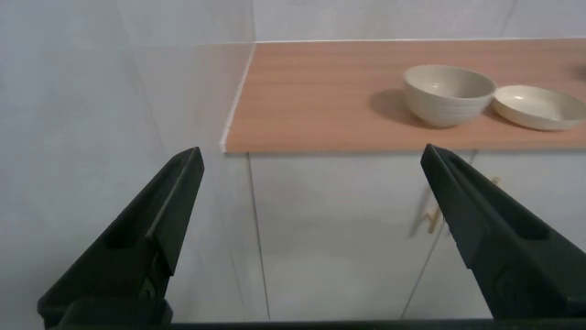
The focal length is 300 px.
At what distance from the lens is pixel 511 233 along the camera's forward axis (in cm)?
7.7

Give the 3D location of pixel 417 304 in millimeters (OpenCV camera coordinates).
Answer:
(369, 407, 884)

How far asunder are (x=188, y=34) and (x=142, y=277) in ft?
1.097

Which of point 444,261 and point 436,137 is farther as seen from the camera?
point 444,261

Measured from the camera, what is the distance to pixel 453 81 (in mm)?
547

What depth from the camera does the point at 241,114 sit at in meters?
0.545

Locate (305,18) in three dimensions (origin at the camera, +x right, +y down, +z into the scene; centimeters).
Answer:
(3.4, -44.5, 88.7)

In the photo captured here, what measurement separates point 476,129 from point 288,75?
0.411 m

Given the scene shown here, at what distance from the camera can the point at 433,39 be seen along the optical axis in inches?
36.65

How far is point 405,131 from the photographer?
496 millimetres

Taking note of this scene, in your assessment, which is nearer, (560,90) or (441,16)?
(560,90)

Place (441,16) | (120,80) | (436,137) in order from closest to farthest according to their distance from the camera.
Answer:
(120,80), (436,137), (441,16)

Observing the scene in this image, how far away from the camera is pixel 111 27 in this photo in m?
0.204

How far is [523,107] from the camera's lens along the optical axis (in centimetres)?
57.1

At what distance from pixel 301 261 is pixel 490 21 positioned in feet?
2.968

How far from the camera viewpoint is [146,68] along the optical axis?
0.251 meters

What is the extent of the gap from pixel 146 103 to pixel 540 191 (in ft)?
2.274
